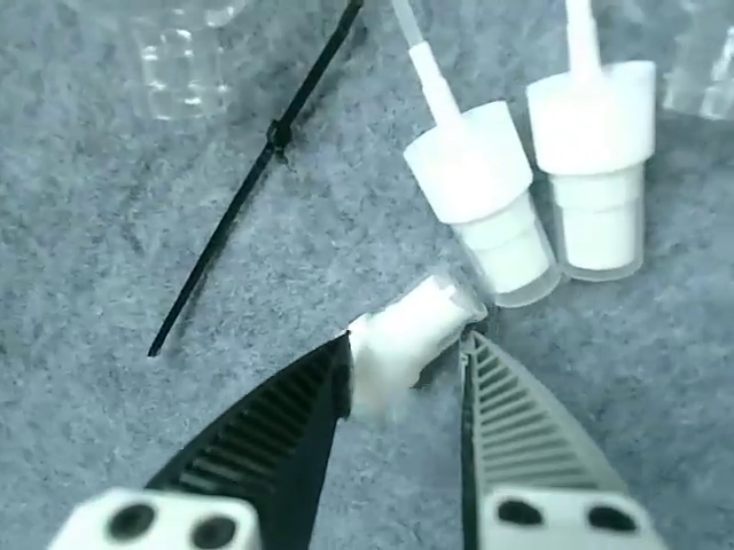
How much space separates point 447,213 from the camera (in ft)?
0.346

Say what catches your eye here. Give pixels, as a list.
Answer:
- clear bottle [172, 59]
- black zip tie [259, 172]

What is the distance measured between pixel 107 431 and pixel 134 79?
114mm

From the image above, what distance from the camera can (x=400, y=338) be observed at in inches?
4.87

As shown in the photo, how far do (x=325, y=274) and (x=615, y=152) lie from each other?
0.240ft

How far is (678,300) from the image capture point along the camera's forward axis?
0.406ft

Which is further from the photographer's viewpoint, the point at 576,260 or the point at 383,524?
the point at 383,524

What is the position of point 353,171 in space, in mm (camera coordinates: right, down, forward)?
(-3, -25, 124)

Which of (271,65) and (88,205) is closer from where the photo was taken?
(271,65)

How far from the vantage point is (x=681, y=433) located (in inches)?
5.43

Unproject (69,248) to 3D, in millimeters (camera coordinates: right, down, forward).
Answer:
(-83, -7, 145)

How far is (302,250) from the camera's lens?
0.134 metres

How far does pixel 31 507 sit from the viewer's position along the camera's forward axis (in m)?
0.196

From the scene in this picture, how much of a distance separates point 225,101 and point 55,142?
4.8 cm

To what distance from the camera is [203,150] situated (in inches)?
5.01

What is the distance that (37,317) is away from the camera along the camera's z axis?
157 mm

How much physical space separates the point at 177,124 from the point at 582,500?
0.115m

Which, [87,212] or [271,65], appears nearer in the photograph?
[271,65]
